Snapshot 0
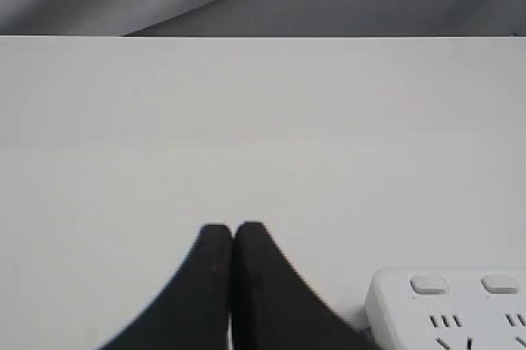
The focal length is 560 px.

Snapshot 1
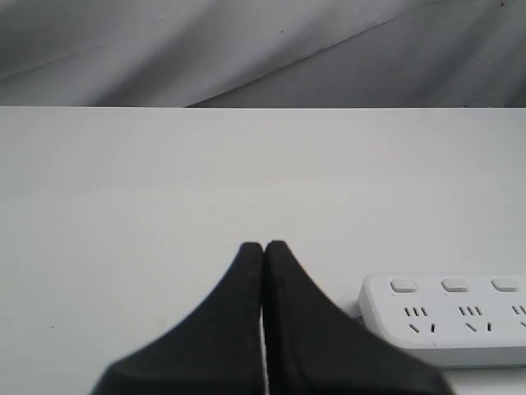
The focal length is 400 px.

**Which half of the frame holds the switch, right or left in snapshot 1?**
right

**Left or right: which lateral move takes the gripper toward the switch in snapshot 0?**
right

